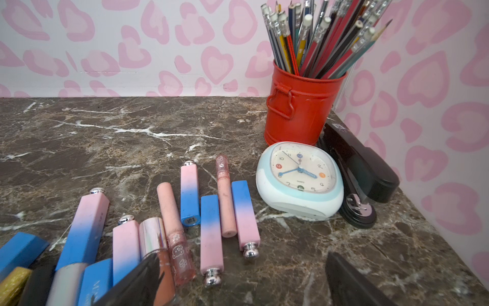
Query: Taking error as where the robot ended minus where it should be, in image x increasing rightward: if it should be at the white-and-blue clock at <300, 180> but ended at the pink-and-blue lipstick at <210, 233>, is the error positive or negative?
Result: negative
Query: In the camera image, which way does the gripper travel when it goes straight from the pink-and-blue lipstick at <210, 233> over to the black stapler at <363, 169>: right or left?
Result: right
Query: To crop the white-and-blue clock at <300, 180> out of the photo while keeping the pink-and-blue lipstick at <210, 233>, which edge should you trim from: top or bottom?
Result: top
